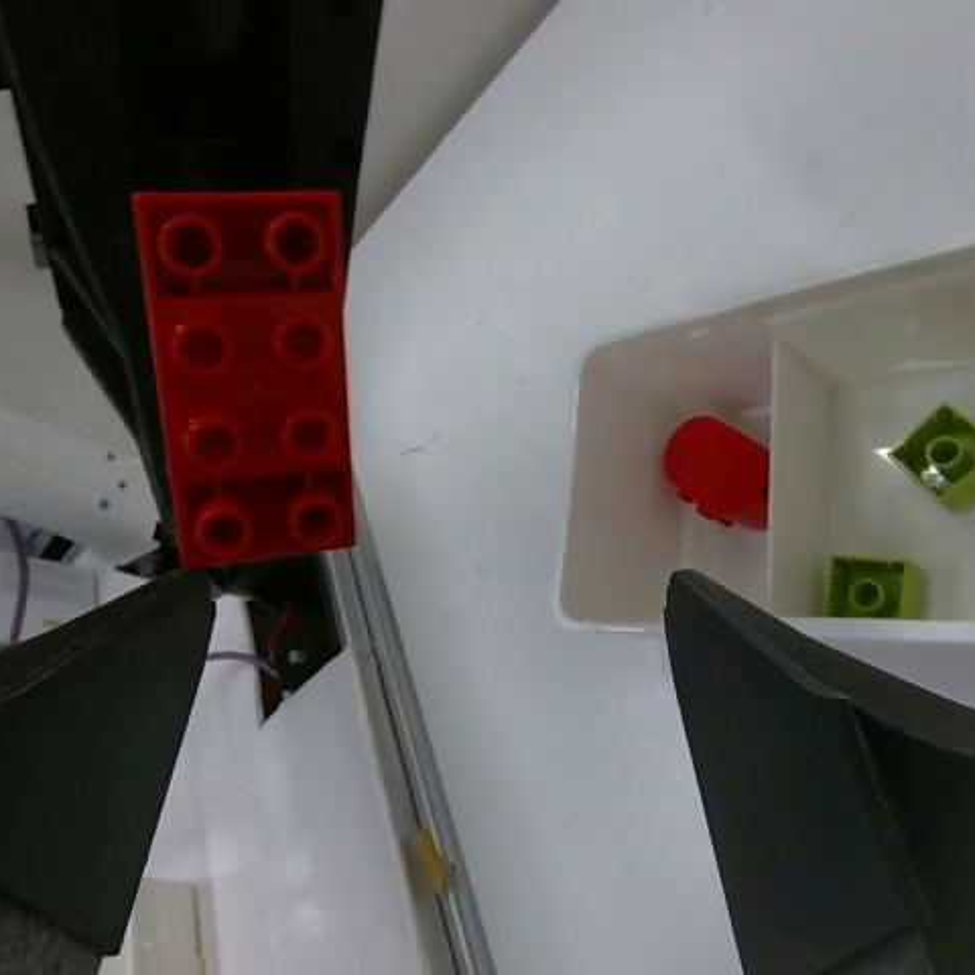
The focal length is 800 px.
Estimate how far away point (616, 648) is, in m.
0.438
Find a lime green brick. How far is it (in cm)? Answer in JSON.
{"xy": [947, 456], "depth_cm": 33.1}
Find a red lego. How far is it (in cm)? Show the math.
Pixel: (242, 269)
Opposite edges: (237, 193), (253, 559)
Span in pixels = sqrt((253 - 237)^2 + (559 - 193)^2) = 366 px
True span ≈ 6.0 cm
Depth = focal length * true span / span in pixels = 800 * 6.0 / 366 = 13.1 cm
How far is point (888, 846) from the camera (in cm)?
6.9
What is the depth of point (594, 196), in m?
0.556
